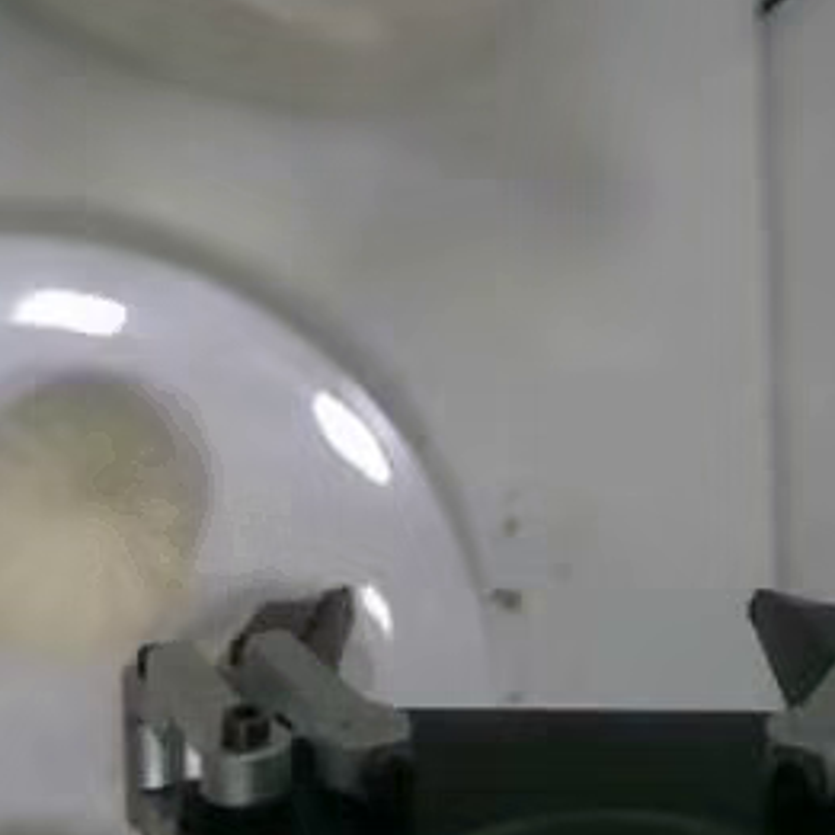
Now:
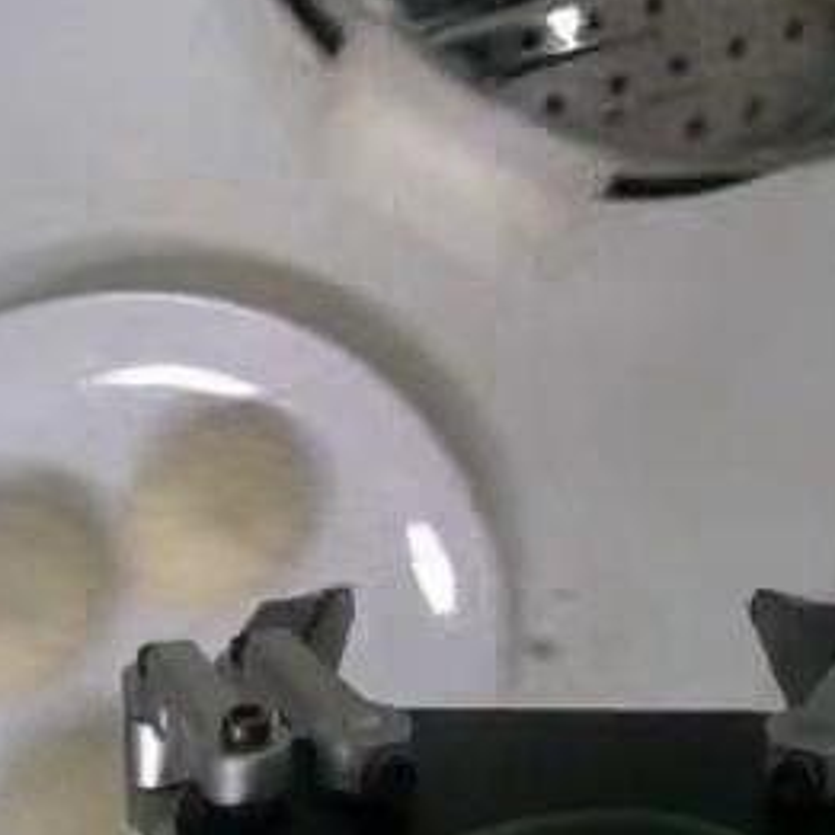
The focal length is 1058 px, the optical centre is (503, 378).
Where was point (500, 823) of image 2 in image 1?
on the gripper
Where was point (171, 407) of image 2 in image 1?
[13, 325]
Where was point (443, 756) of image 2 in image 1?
on the gripper
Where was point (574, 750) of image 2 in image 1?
on the gripper
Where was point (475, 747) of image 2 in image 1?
on the gripper
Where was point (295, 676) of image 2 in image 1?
on the gripper
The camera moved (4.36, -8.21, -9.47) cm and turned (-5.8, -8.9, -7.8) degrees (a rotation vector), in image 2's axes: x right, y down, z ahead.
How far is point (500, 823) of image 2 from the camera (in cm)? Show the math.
Match in image 1: it moves with the camera, so can't triangulate
Depth: about 14.3 cm
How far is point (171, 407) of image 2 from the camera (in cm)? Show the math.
Match in image 1: (13, 325)
Lens distortion: small
With the camera's turn undone = (13, 325) rotated by (5.8, 8.9, 7.8) degrees = (213, 170)
Parallax in y = 170 - 407 = -237 px
Pixels from centre = 170 - 378 = -208 px
Depth = (focal length * move down - pixels from centre * move ahead) / parallax = (1058 * (-8.21) - (-208) * (-9.47)) / (-237) = (-8686.18 - 1969.76) / (-237) = -10655.94 / (-237) = 45.0 cm
